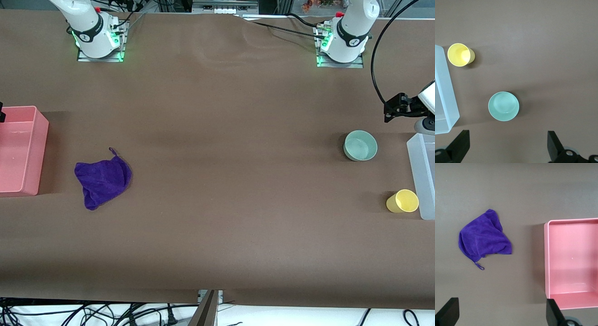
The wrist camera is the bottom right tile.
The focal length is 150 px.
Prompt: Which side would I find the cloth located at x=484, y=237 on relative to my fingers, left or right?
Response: Left!

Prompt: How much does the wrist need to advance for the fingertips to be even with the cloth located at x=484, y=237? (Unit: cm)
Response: It's 40.6 cm.

